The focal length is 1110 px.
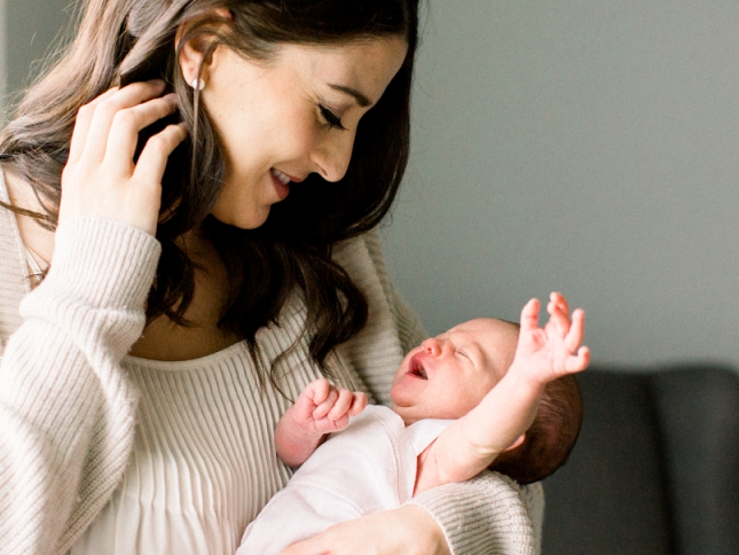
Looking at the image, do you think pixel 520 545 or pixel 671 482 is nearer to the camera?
pixel 520 545

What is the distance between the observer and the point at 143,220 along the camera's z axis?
93 cm

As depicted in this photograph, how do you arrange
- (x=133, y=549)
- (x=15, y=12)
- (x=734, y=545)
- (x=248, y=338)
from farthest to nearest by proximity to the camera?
(x=734, y=545) > (x=15, y=12) > (x=248, y=338) > (x=133, y=549)

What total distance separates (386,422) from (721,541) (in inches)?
53.7

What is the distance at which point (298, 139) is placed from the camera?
105 centimetres

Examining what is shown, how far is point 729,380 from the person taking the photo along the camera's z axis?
2.33 metres

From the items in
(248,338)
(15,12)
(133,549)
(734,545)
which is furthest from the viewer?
(734,545)

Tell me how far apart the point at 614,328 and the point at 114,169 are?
6.22ft

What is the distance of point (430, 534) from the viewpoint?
1012 mm

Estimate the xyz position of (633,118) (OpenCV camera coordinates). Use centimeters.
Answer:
(60, -36, 258)

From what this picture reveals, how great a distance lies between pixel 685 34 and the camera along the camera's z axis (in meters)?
2.57

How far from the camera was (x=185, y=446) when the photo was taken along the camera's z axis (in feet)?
3.32

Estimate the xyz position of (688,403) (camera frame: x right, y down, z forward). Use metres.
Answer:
(0.66, 0.26, 2.34)

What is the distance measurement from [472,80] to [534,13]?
0.20m

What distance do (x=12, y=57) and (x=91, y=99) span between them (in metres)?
0.68

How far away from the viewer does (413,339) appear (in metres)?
1.36

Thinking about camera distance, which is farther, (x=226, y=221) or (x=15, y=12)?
(x=15, y=12)

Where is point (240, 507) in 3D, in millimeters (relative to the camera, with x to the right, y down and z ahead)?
(-123, 218, 1051)

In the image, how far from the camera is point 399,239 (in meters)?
2.61

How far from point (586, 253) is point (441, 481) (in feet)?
5.23

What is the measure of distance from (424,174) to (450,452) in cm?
153

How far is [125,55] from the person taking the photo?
41.9 inches

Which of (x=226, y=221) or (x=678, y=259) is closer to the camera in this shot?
(x=226, y=221)
